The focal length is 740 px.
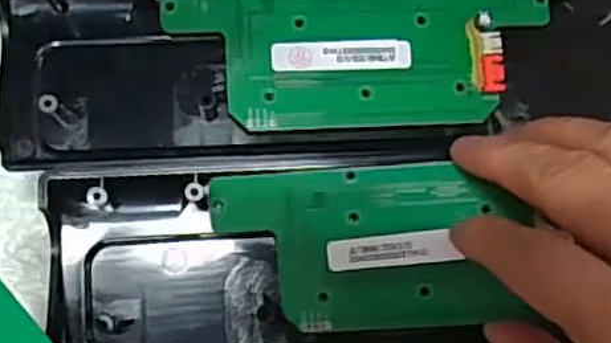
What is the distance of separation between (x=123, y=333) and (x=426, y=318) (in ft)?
0.335

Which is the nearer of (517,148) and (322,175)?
(517,148)

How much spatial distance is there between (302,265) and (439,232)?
47 mm

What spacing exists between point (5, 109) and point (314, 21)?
0.361ft

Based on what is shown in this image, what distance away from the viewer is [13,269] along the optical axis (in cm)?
25.3

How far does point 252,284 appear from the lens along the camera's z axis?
10.09 inches

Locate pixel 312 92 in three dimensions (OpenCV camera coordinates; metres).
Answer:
(0.002, -0.028, 0.260)

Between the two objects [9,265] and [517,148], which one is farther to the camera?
[9,265]

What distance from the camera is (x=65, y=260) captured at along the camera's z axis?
0.824 feet

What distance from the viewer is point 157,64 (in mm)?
267

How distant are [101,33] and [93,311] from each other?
3.85 inches

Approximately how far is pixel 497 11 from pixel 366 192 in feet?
0.279

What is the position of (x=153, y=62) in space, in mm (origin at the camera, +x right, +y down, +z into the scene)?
(-54, -39, 267)

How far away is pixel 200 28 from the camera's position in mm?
263

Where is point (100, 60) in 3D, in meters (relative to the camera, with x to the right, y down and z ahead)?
(-0.073, -0.040, 0.267)

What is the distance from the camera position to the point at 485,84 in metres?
0.259

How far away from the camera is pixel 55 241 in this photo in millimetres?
251

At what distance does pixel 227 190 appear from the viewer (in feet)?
0.818

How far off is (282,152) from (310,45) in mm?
39

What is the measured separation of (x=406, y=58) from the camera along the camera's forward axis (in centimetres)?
26.4
